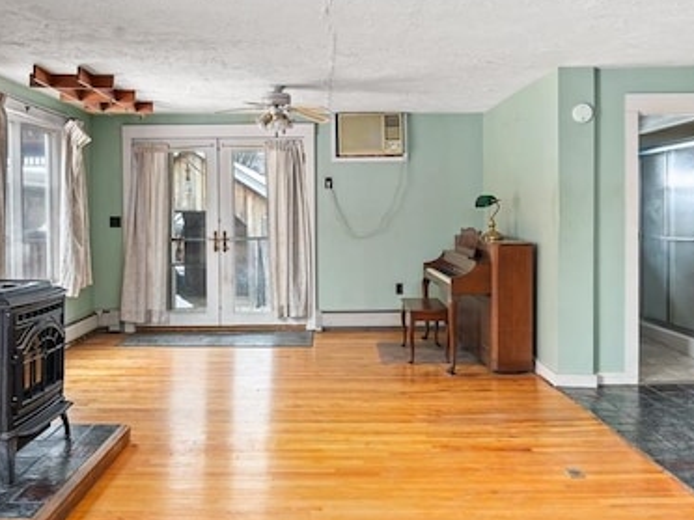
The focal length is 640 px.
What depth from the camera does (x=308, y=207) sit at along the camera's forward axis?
6635 mm

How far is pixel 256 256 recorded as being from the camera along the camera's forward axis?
268 inches

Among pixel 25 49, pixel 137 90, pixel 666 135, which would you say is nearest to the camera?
pixel 25 49

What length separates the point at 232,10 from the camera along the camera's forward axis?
317 cm

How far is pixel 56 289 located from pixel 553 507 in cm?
239

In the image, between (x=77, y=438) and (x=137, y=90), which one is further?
(x=137, y=90)

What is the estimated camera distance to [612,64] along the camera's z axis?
14.2 feet

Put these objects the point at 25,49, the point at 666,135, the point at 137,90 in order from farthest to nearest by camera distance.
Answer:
the point at 666,135 > the point at 137,90 > the point at 25,49

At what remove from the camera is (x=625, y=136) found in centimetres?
450

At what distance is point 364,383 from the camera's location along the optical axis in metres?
4.63

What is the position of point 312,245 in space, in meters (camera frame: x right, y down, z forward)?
(-0.36, -0.16, 6.69)

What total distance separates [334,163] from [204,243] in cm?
162

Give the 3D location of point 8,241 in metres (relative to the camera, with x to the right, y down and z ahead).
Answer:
(-2.58, -0.14, 4.83)

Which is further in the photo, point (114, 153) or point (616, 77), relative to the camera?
point (114, 153)

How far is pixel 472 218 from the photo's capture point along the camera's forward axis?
6.71 m

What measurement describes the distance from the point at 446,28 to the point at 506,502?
2.42m

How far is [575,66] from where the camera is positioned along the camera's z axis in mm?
4364

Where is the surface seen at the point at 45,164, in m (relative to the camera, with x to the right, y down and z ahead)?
(-2.69, -0.85, 5.65)

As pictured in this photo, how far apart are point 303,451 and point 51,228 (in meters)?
3.68

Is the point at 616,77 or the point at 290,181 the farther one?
the point at 290,181

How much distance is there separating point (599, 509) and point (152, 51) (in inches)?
137

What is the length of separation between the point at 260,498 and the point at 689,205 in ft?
15.5

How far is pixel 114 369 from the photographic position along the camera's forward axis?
5037 millimetres
